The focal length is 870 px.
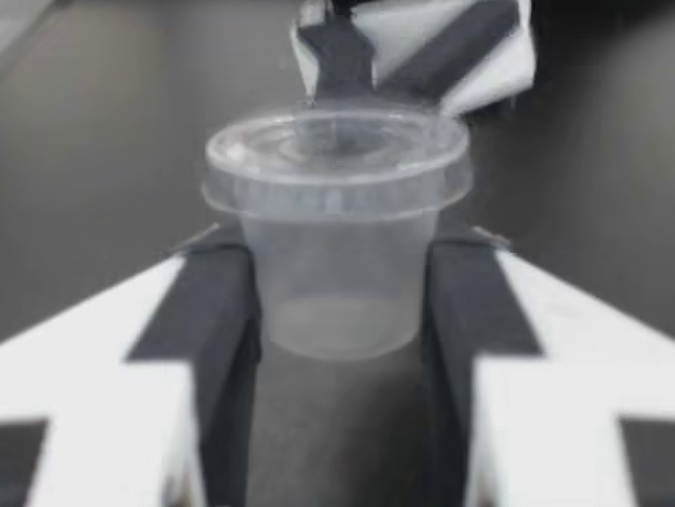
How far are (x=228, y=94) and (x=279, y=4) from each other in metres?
0.132

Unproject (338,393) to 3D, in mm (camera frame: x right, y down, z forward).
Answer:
(0, 46, 285)

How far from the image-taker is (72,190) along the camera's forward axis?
39.5cm

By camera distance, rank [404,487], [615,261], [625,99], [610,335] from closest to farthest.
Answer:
1. [610,335]
2. [404,487]
3. [615,261]
4. [625,99]

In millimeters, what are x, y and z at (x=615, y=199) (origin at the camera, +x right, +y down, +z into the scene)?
(122, -24, 379)

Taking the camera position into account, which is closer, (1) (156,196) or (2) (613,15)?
(1) (156,196)

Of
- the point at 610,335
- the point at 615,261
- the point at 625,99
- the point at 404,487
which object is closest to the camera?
the point at 610,335

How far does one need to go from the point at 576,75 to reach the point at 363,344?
0.409 meters

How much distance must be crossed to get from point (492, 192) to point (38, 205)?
0.663 ft

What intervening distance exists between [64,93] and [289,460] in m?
0.297

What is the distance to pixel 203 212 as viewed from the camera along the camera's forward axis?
378 mm

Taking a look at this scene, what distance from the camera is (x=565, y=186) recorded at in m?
0.387

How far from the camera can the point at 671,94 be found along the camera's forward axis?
460 mm

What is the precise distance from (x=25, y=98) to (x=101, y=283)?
18.9 cm

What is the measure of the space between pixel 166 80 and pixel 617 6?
0.968 feet

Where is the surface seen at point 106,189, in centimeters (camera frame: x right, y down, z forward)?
(-10.6, -2.9, 39.6)

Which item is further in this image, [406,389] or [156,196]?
[156,196]

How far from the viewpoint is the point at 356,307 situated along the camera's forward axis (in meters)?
0.107

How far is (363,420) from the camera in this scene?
27.4 centimetres

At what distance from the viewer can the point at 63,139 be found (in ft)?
1.428

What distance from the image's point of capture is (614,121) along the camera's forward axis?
43.6cm

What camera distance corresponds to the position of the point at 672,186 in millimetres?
386
